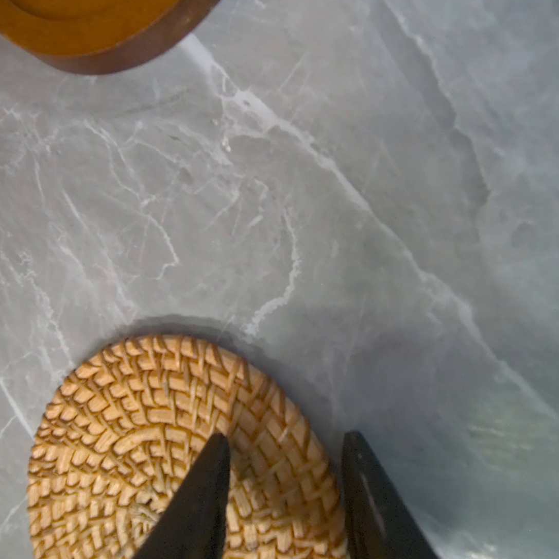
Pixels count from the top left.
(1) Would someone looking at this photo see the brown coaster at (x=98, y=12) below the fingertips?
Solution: no
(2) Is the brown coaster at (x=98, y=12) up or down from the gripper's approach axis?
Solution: up
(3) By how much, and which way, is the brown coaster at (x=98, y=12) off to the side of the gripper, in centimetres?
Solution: 5.9 cm to the left
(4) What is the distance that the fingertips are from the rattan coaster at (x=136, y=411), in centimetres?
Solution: 4.9 cm
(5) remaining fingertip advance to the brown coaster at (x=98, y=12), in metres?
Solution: 0.064 m
